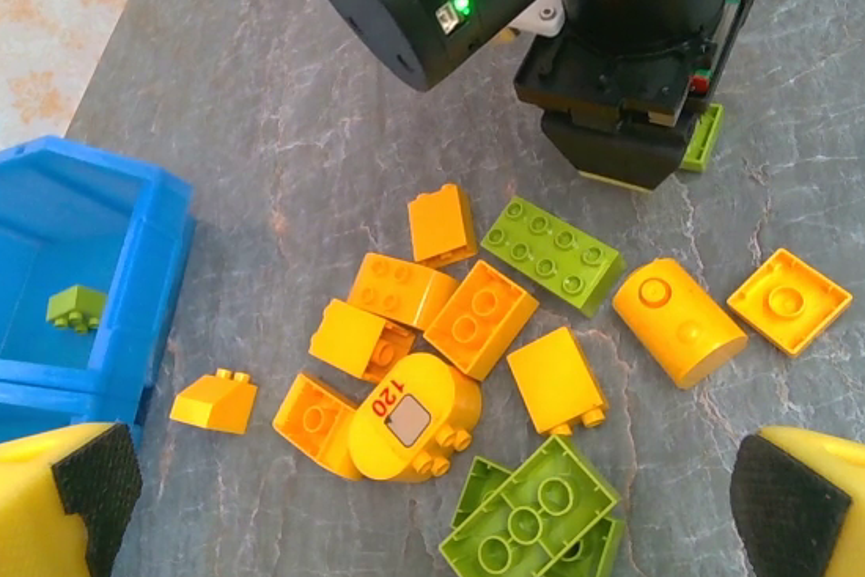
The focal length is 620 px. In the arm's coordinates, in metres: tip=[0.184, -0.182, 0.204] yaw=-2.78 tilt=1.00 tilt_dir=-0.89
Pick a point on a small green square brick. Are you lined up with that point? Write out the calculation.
Small green square brick: pixel (581, 573)
Going straight down, the gripper lands at: (660, 508)
Error right in the picture ≈ -0.031 m
Error up in the picture ≈ -0.023 m
Picture right, in the arm's axes = (cos(yaw), sin(yaw)) = (cos(-2.78), sin(-2.78)) = (-0.935, -0.354)
Picture up, in the arm's axes = (-sin(yaw), cos(yaw)) = (0.354, -0.935)
Move = error right · picture right + error up · picture up = -0.031 · (-0.935, -0.354) + (-0.023) · (0.354, -0.935) = (0.021, 0.032) m
Target = tip + move = (0.184, -0.182) + (0.021, 0.032) = (0.205, -0.150) m
Distance to move = √(0.021² + 0.032²) = 0.038 m
Lined up (within 0.02 m)? 0.038 ≥ 0.02, so no
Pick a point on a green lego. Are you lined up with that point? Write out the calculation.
Green lego: pixel (549, 250)
Going straight down, the gripper lands at: (660, 508)
Error right in the picture ≈ -0.029 m
Error up in the picture ≈ 0.113 m
Picture right, in the arm's axes = (cos(yaw), sin(yaw)) = (cos(-2.78), sin(-2.78)) = (-0.935, -0.354)
Picture up, in the arm's axes = (-sin(yaw), cos(yaw)) = (0.354, -0.935)
Move = error right · picture right + error up · picture up = -0.029 · (-0.935, -0.354) + 0.113 · (0.354, -0.935) = (0.067, -0.095) m
Target = tip + move = (0.184, -0.182) + (0.067, -0.095) = (0.251, -0.277) m
Distance to move = √(0.067² + (-0.095)²) = 0.116 m
Lined up (within 0.02 m)? 0.116 ≥ 0.02, so no
